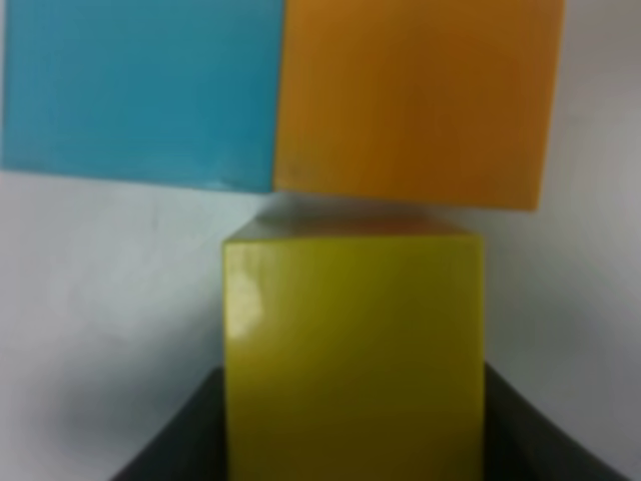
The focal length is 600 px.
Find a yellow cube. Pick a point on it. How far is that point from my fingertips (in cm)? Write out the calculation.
Where the fingertips would meet: at (341, 399), depth ≈ 12.0 cm
Yellow cube: at (355, 316), depth ≈ 9.2 cm
Ahead = object depth − fingertip depth = 9.2 − 12.0 = -2.8 cm
Right of the fingertips ≈ 0.1 cm
Down from the fingertips ≈ -2.0 cm
Distance = √(ahead² + right² + down²) = √((-2.8)² + 0.1² + (-2.0)²) = 3.4 cm
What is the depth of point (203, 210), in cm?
12.7
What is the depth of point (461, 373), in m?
0.094
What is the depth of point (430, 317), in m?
0.093
